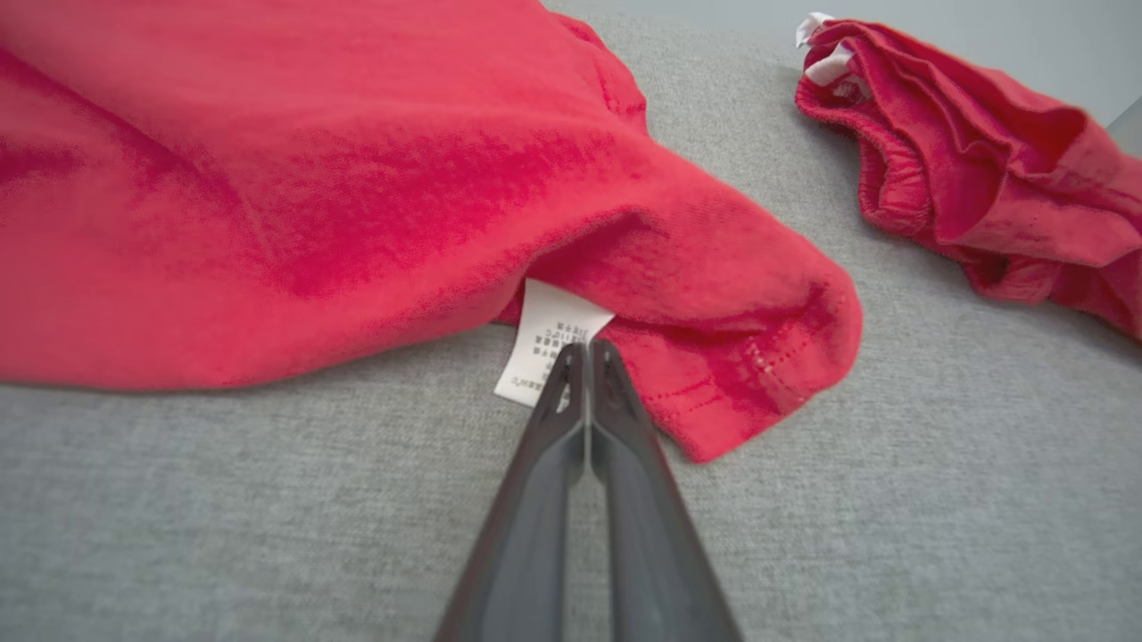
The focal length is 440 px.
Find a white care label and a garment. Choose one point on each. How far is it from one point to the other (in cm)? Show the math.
White care label: at (544, 342), depth ≈ 11.0 cm
Garment: at (357, 179), depth ≈ 9.6 cm
Gap in the image plane ≈ 5.5 cm
Depth gap = 11.0 − 9.6 = 1.4 cm
Straight-line distance = √(gap in the image plane² + depth gap²) = √(5.5² + 1.4²) = 5.7 cm
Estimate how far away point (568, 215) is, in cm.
9.6
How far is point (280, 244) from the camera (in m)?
0.10
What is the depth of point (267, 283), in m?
0.10
